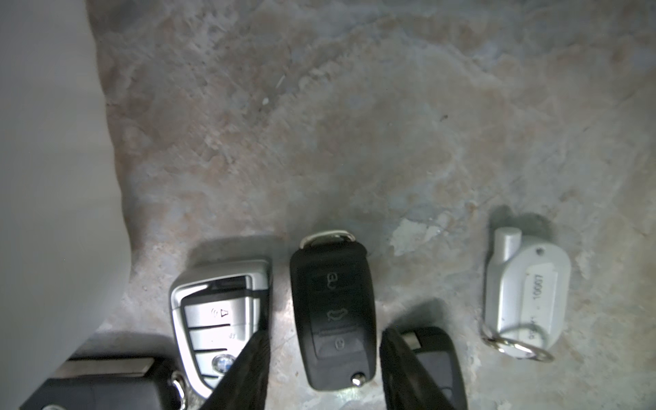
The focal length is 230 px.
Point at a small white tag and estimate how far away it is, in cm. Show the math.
Location: (525, 294)
Edges: (516, 358), (532, 236)
Size in pixels = √((532 − 516)² + (358 − 236)²) = 123 px
Real size ≈ 5.3 cm
Distance = focal length × real size ÷ size in pixels = 230 × 5.3 ÷ 123 = 9.9 cm
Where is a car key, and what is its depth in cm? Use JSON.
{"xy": [333, 305], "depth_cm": 9.0}
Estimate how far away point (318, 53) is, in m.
0.084
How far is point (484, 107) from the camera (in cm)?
9.0
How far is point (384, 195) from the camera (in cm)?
9.7
